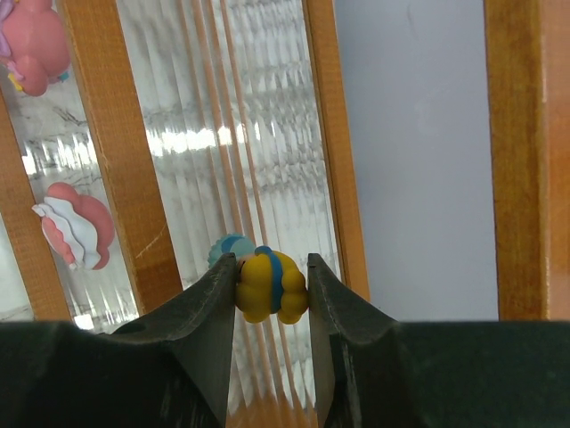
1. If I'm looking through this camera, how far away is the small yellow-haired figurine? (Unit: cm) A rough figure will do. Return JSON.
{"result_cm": 13}
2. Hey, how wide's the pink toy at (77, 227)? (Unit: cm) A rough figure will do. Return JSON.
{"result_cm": 5}
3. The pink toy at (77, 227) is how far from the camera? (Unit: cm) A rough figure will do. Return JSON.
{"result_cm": 20}
